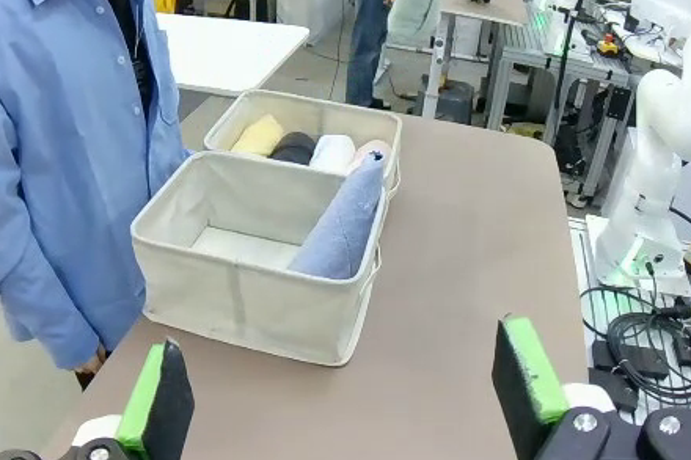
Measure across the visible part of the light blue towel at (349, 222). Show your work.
True size ≈ 6.1 cm
Edge pixels: (328, 209), (369, 235)
Apparent size = sqrt((369 - 328)^2 + (235 - 209)^2) = 49 px
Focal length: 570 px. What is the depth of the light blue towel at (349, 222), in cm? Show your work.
Distance from the camera = focal length * true size / apparent size = 570 * 6.1 / 49 = 71.0 cm
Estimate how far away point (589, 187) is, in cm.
260.0
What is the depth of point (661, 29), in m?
2.226
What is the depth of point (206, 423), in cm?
59.6
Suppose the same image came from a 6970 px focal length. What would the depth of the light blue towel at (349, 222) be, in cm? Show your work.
Distance from the camera = focal length * true size / apparent size = 6970 * 6.1 / 49 = 867.7 cm
